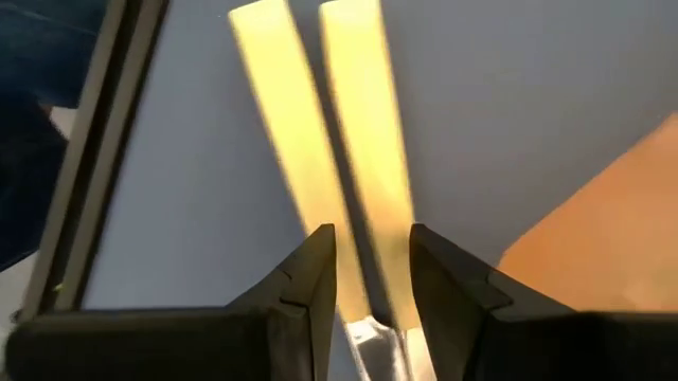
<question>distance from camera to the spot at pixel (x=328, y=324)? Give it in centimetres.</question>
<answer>Looks like 8.6 centimetres.</answer>
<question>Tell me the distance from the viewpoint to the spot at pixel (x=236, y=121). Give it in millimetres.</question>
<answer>Maybe 123 millimetres.</answer>
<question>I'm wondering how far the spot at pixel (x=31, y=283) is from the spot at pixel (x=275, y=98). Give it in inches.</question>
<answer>4.6 inches or so.</answer>
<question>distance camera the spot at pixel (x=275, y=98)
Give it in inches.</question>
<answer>4.4 inches from the camera.</answer>
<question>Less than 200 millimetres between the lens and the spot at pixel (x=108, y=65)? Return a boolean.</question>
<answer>True</answer>
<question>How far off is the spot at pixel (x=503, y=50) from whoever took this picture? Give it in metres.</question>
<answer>Close to 0.115 metres.</answer>
